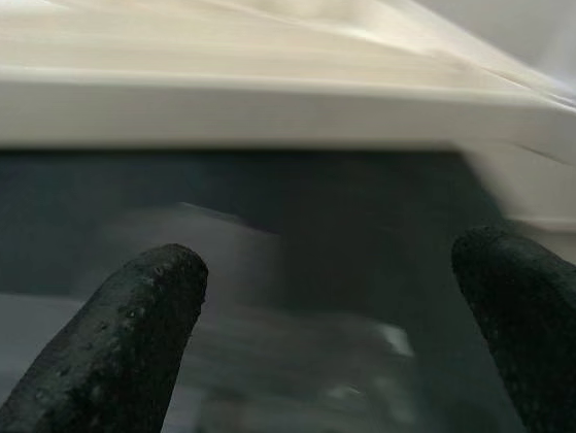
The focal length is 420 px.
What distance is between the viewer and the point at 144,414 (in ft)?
0.226

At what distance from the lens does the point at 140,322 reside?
68 millimetres

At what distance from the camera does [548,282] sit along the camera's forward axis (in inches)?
2.75

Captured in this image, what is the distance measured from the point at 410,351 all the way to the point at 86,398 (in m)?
0.158

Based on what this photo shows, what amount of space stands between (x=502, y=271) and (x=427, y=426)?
107mm

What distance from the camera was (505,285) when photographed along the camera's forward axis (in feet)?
0.260

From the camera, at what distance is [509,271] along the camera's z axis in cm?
7.9

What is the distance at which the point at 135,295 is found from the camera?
0.232 ft

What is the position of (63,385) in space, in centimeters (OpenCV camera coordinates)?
(-3.0, 2.2, 5.6)

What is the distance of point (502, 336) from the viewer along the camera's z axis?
0.260ft

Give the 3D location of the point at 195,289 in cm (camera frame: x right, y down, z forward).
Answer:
(-2.1, 1.7, 9.6)

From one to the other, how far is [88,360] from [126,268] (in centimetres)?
2.4

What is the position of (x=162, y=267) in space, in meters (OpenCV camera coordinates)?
(-0.024, 0.010, 0.081)

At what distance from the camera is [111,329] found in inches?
2.48

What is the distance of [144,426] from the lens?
2.72 inches

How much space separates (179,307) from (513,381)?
0.066m
